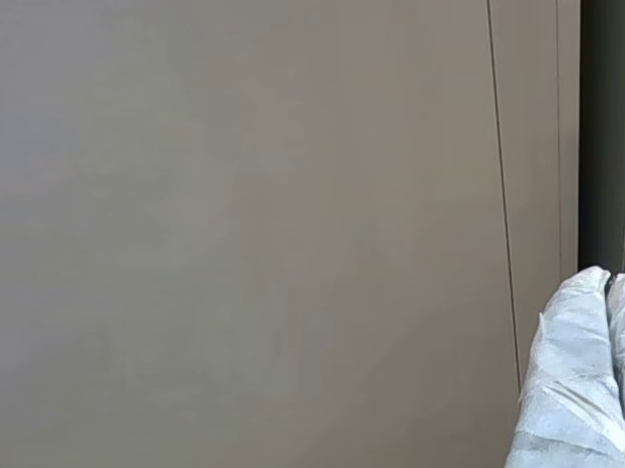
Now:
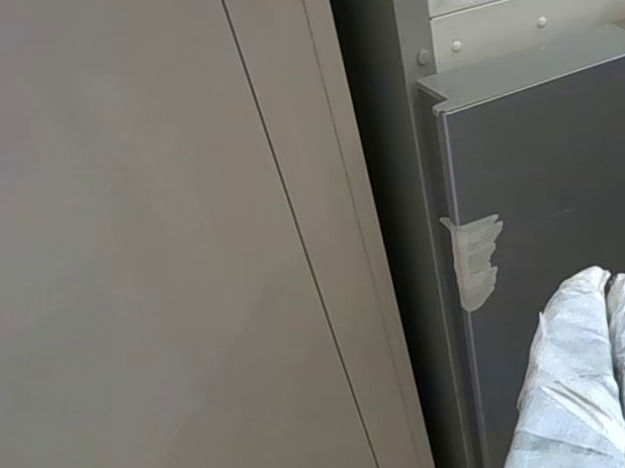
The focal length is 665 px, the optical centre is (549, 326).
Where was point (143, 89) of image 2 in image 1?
[403, 63]
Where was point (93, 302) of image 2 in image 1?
[321, 250]
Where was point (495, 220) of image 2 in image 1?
out of view
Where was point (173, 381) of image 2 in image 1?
[368, 333]
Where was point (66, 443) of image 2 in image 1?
[272, 371]
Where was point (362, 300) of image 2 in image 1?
[546, 286]
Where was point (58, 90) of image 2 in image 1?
[336, 57]
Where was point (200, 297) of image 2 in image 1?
[408, 260]
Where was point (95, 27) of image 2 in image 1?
[378, 4]
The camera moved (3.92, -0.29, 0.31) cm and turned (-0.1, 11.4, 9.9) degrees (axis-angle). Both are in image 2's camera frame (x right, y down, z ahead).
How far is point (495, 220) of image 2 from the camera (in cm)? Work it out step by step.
Same point in image 1: out of view, so can't triangulate
Estimated depth ≈ 53.3 cm
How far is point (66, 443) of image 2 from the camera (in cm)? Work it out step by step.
Same point in image 1: (272, 371)
Lens distortion: too large to triangulate
Estimated depth ≈ 50.6 cm
